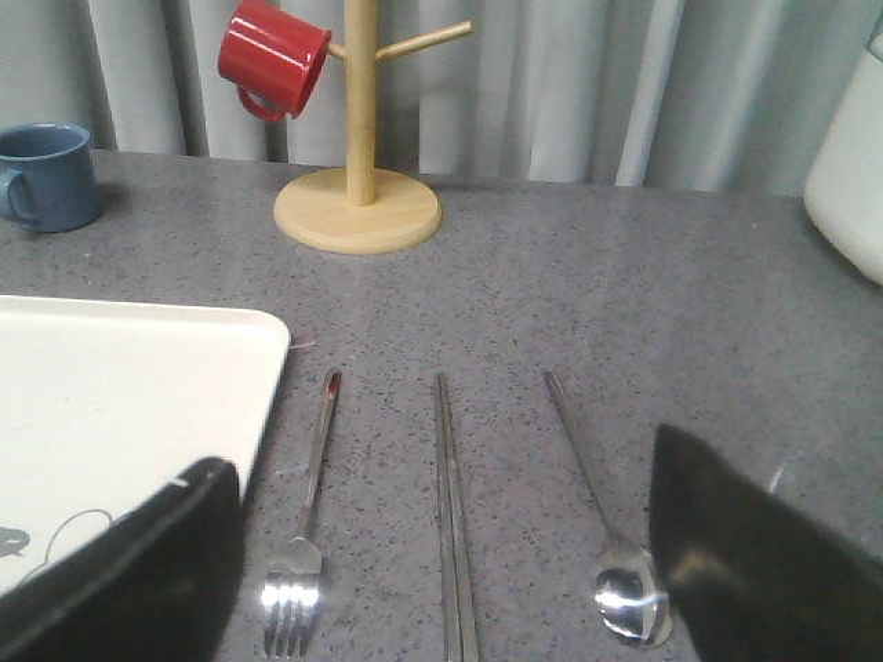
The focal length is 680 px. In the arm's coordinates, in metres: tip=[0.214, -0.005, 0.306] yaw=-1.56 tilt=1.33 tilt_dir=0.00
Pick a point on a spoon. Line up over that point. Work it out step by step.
Spoon: pixel (629, 593)
Going straight down, the gripper lands: below the picture
Offset right in the picture ≈ 0.090 m
Offset up in the picture ≈ 0.115 m
Picture right, in the arm's axes = (cos(yaw), sin(yaw)) = (cos(-1.56), sin(-1.56)) = (0.011, -1.000)
Picture up, in the arm's axes = (-sin(yaw), cos(yaw)) = (1.000, 0.011)
Move = offset right · picture right + offset up · picture up = 0.090 · (0.011, -1.000) + 0.115 · (1.000, 0.011) = (0.116, -0.089) m
Target = tip + move = (0.214, -0.005) + (0.116, -0.089) = (0.330, -0.094) m
Length of the move = √(0.116² + (-0.089)²) = 0.146 m
Lined up to begin with (within 0.02 m)? 0.146 ≥ 0.02, so no
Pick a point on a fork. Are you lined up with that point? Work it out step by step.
Fork: pixel (290, 596)
Going straight down, the gripper lands: below the picture
Offset right in the picture ≈ -0.069 m
Offset up in the picture ≈ 0.105 m
Picture right, in the arm's axes = (cos(yaw), sin(yaw)) = (cos(-1.56), sin(-1.56)) = (0.011, -1.000)
Picture up, in the arm's axes = (-sin(yaw), cos(yaw)) = (1.000, 0.011)
Move = offset right · picture right + offset up · picture up = -0.069 · (0.011, -1.000) + 0.105 · (1.000, 0.011) = (0.104, 0.070) m
Target = tip + move = (0.214, -0.005) + (0.104, 0.070) = (0.318, 0.065) m
Length of the move = √(0.104² + 0.070²) = 0.125 m
Lined up (within 0.02 m)? 0.125 ≥ 0.02, so no
